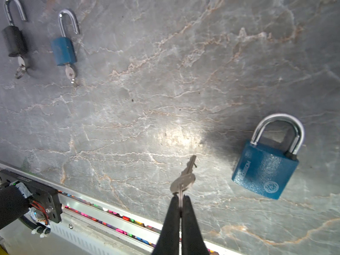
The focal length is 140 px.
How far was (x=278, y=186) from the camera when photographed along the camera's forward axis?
0.10 m

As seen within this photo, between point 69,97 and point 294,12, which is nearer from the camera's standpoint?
point 294,12

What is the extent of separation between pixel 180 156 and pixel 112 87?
104 mm

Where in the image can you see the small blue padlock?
(63, 50)

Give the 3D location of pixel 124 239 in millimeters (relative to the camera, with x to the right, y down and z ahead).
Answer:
(-72, 168, 240)

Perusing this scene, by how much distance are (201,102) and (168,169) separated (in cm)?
7.9

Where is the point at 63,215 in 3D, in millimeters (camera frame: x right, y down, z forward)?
(-205, 159, 298)

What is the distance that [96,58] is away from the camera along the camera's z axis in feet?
0.53

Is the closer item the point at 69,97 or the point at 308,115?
the point at 308,115

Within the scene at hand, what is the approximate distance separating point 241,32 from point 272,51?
2.5 cm

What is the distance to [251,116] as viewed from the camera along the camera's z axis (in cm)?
11.2

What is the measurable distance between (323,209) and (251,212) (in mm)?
54

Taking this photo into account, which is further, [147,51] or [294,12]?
[147,51]

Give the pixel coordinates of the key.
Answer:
(184, 177)

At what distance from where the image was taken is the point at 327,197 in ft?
0.34

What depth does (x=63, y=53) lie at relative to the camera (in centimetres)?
16.6

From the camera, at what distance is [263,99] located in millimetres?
105

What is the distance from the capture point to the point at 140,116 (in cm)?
15.8

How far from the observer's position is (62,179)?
26.6cm
